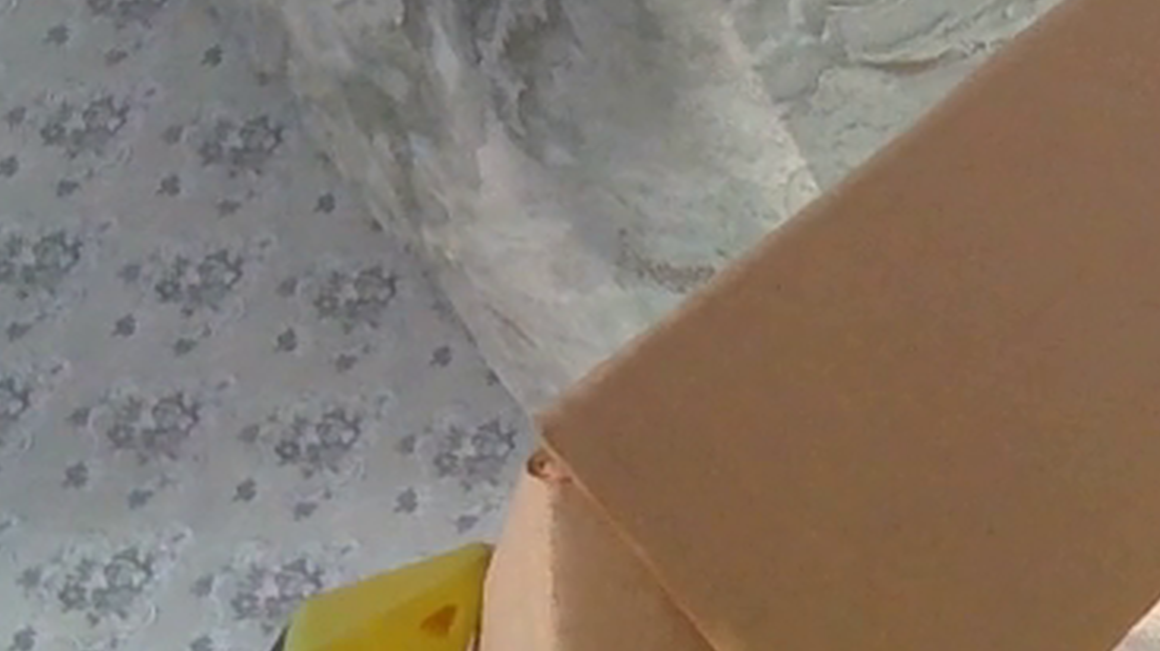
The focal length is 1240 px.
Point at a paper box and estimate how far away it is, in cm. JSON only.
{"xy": [836, 532], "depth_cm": 8.7}
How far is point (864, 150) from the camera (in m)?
0.235
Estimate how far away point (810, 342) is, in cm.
9.0
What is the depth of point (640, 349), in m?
0.088
